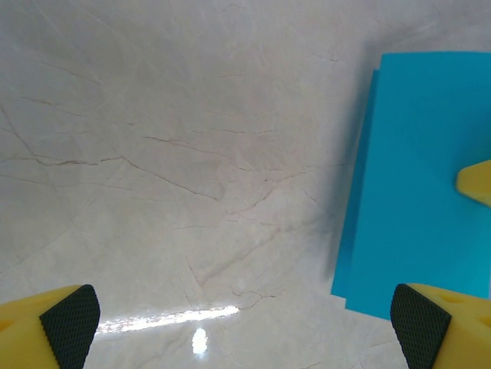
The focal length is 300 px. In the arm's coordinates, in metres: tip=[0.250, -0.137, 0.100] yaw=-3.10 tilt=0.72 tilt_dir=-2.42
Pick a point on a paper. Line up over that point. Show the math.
Paper: at (418, 185)
Spot straight below the gripper: (154, 247)
Gap right in the picture ≈ 0.161 m
Gap up in the picture ≈ 0.030 m
Picture right, in the arm's axes = (cos(yaw), sin(yaw)) = (cos(-3.10), sin(-3.10)) = (-0.999, -0.042)
Picture up, in the arm's axes = (-sin(yaw), cos(yaw)) = (0.042, -0.999)
Move = gap right × picture right + gap up × picture up = 0.161 × (-0.999, -0.042) + 0.030 × (0.042, -0.999) = (-0.160, -0.037) m
Target = tip + move = (0.250, -0.137) + (-0.160, -0.037) = (0.090, -0.174) m
Length of the move = √((-0.160)² + (-0.037)²) = 0.164 m
Lined up to begin with (within 0.02 m)? 0.164 ≥ 0.02, so no
